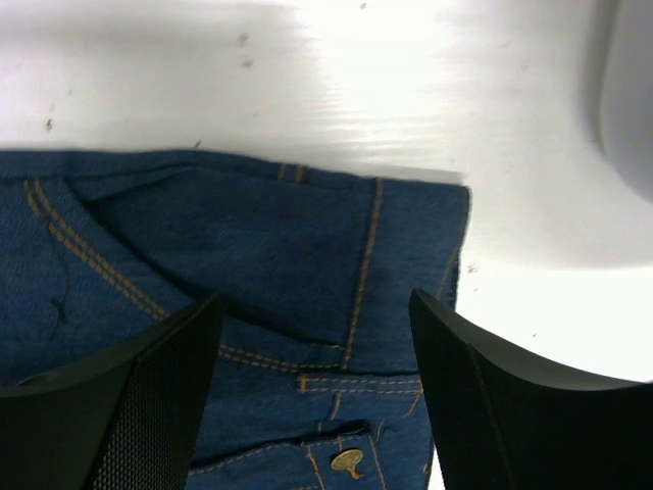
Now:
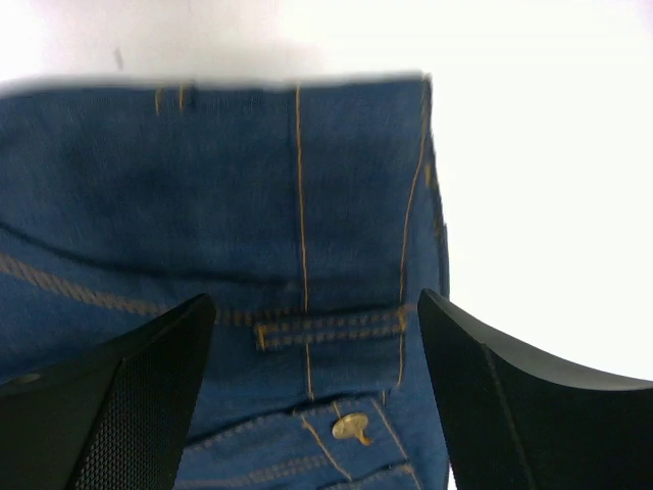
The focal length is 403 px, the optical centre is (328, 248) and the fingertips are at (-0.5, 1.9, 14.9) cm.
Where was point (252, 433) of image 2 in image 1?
[260, 458]
